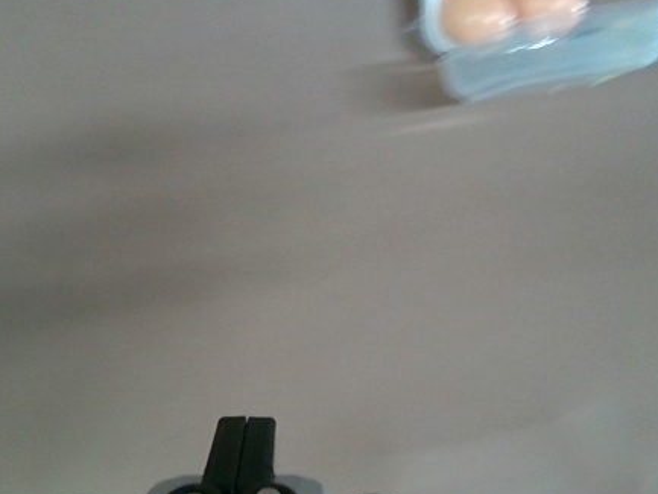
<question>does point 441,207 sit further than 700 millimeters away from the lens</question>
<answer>Nope.</answer>
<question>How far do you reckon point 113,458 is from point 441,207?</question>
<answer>342 millimeters.</answer>
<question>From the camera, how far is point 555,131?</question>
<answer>453 millimeters.</answer>
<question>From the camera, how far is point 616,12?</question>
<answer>415 millimeters.</answer>
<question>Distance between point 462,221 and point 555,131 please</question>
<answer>95 millimeters.</answer>
